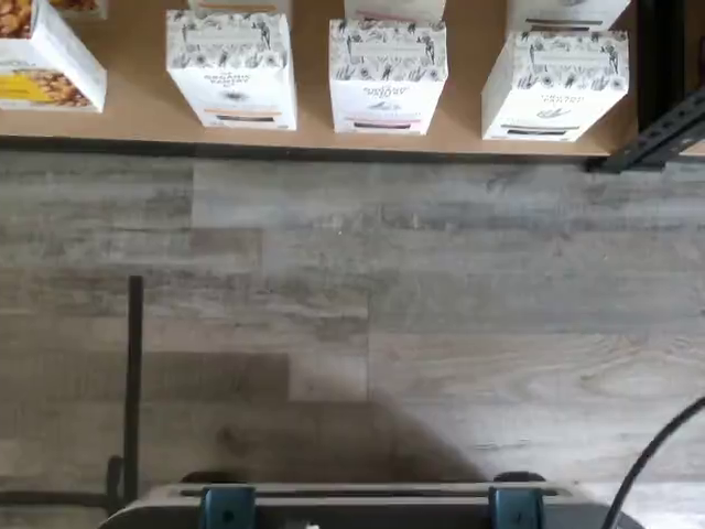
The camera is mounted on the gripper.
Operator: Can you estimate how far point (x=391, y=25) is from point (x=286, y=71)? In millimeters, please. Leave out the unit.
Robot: 118
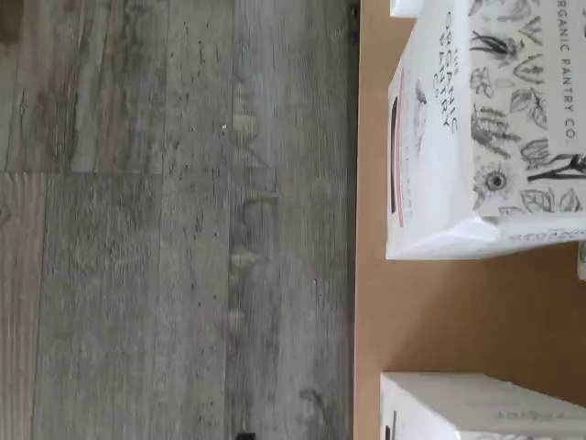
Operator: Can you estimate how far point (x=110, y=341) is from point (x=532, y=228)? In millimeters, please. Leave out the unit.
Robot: 333
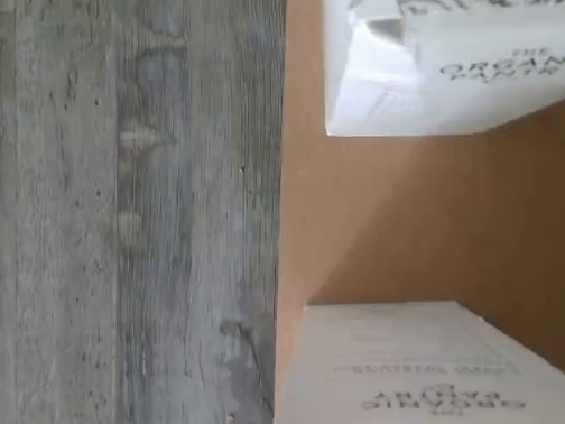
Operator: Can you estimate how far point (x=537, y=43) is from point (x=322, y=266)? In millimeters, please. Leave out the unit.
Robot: 189
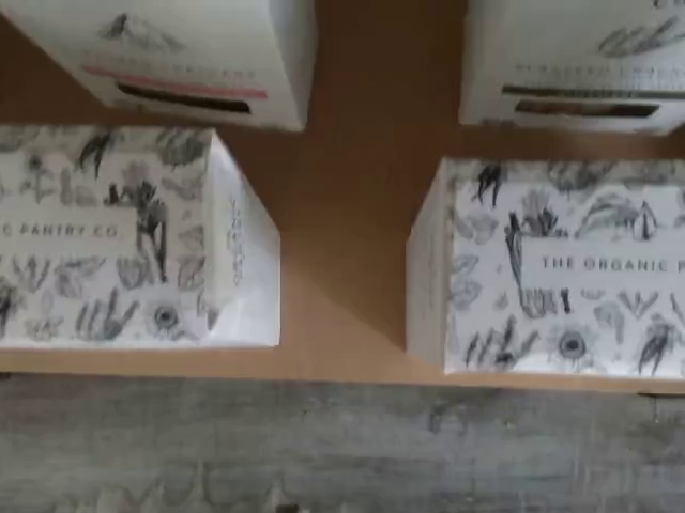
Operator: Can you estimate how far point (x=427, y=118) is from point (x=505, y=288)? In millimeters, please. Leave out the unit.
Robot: 222
